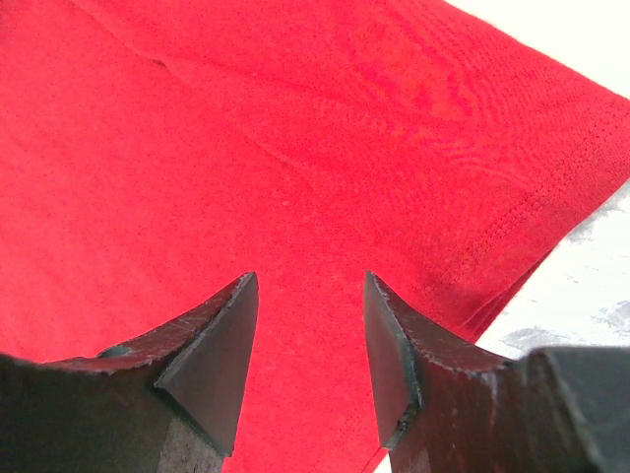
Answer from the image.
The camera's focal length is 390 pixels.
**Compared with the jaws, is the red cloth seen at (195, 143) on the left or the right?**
left

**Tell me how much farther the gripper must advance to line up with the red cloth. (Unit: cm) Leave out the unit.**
10.9

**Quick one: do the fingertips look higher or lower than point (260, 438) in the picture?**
higher

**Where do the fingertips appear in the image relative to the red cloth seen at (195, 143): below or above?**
below

